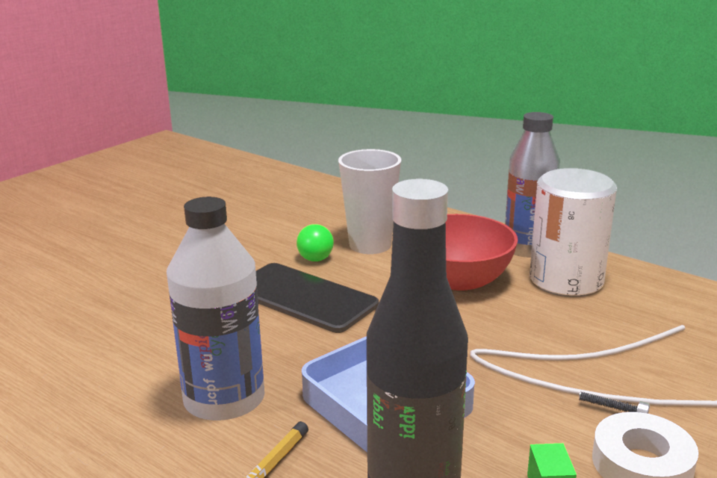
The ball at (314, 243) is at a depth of 0.849 m.
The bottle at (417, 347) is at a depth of 0.450 m.
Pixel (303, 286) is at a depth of 0.806 m.
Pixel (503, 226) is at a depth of 0.835 m.
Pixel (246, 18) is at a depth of 4.457 m.
